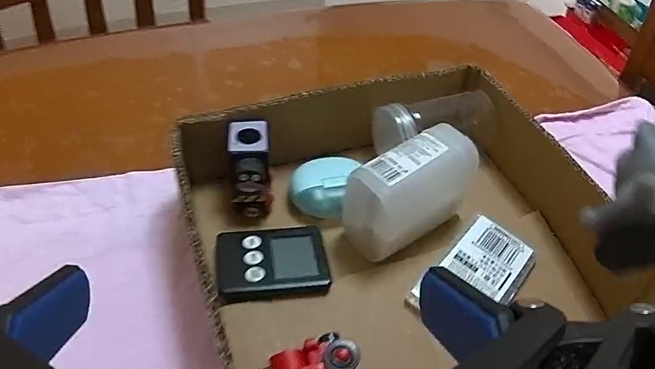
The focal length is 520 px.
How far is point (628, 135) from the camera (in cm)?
42.9
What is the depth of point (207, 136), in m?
0.36
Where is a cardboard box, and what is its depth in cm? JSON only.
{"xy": [530, 187], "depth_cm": 34.8}
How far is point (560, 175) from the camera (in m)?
0.31
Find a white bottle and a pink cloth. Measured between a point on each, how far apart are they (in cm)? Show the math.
White bottle: at (414, 187), depth ≈ 29.9 cm
Pink cloth: at (146, 349), depth ≈ 29.5 cm
Gap across the image ≈ 18.8 cm
Depth gap = 29.9 - 29.5 = 0.4 cm
Straight-line distance = √(gap across the image² + depth gap²) = √(18.8² + 0.4²) = 18.8 cm
